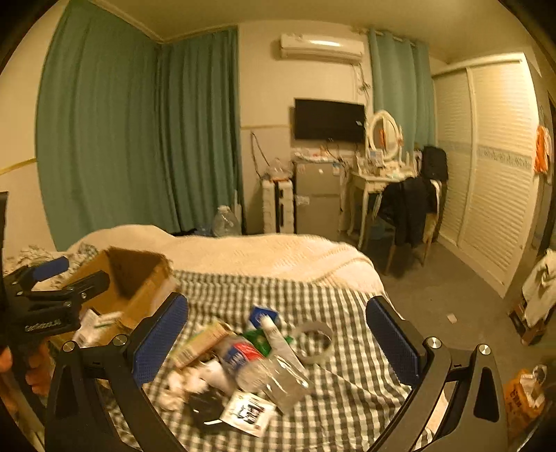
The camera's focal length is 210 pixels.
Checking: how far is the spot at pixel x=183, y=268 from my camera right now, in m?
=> Estimated at 0.566 metres.
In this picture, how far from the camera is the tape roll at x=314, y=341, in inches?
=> 14.3 inches or so.
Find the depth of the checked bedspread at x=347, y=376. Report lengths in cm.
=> About 28.5 centimetres from the camera.
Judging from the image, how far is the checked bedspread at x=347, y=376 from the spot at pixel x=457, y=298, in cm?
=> About 155.5 centimetres.
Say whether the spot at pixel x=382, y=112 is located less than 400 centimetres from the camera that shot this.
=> yes
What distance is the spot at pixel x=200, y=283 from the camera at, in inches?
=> 19.7 inches, roughly.
